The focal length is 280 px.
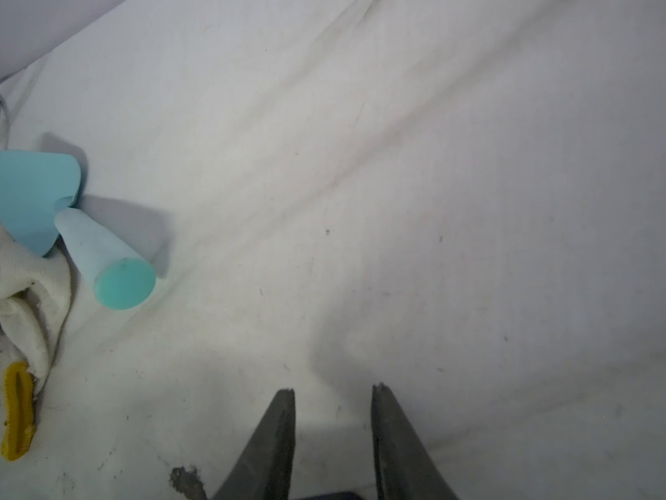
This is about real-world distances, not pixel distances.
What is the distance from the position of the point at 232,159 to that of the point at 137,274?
68 millimetres

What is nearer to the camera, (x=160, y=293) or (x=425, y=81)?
(x=425, y=81)

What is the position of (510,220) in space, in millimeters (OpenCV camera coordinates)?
(54, -9, 86)

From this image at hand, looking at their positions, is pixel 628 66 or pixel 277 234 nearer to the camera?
pixel 628 66

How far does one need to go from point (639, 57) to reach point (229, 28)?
0.537ft

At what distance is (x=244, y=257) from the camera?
129 millimetres

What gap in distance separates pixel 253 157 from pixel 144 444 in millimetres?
154

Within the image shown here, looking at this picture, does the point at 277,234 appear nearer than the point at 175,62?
Yes

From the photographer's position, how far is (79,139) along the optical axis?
205 millimetres

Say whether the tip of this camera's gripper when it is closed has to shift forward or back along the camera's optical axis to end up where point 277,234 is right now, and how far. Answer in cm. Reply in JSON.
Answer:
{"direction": "forward", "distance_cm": 2.7}

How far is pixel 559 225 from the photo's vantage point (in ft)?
0.267

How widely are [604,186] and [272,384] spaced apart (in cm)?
12.9

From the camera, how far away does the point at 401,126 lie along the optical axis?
4.02 inches

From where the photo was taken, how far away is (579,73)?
8.1cm

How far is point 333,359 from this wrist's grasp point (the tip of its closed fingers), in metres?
0.016

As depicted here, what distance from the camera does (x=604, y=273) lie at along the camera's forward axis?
0.077 metres

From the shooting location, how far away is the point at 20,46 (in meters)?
0.272

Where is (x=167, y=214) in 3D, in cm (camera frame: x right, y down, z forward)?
(-9.1, -1.9, 15.5)

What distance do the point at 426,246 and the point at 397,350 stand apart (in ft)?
0.116

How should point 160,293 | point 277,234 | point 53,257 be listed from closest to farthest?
point 277,234
point 160,293
point 53,257

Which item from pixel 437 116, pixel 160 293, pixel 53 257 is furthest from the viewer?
pixel 53 257

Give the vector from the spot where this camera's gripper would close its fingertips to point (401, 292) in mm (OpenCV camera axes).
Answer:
(26, -34, 4)

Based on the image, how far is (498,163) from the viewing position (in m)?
0.089

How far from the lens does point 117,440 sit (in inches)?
6.42

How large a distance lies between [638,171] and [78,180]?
28.4cm

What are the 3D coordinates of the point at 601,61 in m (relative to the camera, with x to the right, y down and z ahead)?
(0.076, -0.050, 0.079)

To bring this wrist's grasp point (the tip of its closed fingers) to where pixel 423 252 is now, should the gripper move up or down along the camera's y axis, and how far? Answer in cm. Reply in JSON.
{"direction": "up", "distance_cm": 4.7}
